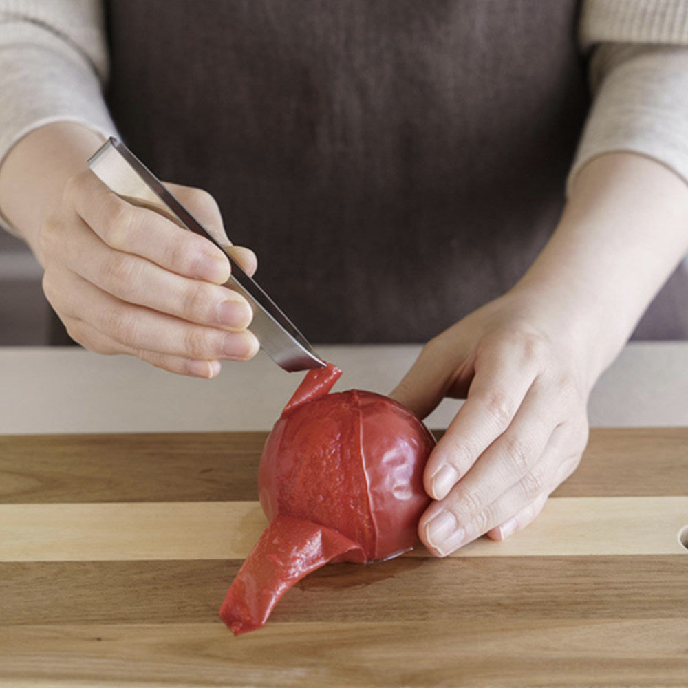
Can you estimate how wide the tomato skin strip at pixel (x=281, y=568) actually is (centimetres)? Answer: 2.1
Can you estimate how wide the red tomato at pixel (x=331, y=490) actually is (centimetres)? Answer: 6.7
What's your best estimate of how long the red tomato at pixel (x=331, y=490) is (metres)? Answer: 0.106
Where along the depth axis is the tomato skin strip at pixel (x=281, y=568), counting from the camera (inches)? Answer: 18.4
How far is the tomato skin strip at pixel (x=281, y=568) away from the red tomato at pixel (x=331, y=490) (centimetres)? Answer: 3.5
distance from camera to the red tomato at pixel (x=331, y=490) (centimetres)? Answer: 48.1
